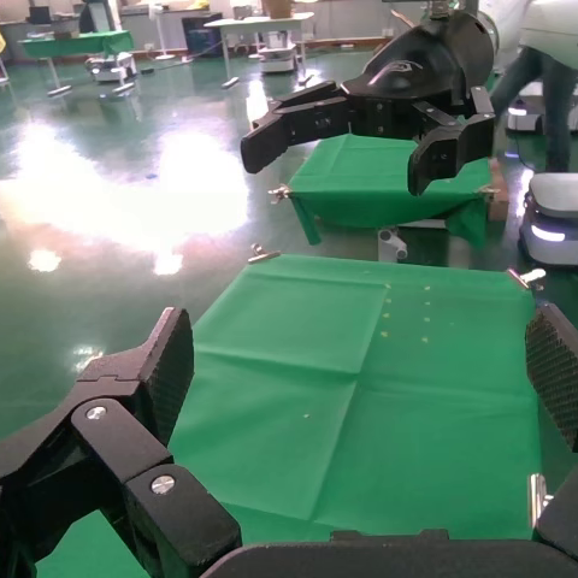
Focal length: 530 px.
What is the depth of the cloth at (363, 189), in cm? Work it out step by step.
True size ≈ 49.0 cm
Opposite edges: (291, 189), (478, 191)
Apparent size = √((478 − 291)² + (191 − 189)²) = 187 px
Depth = focal length × true size / apparent size = 530 × 49.0 / 187 = 138.9 cm
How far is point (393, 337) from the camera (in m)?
0.856
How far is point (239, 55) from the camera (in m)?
5.758
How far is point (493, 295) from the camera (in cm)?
95.6
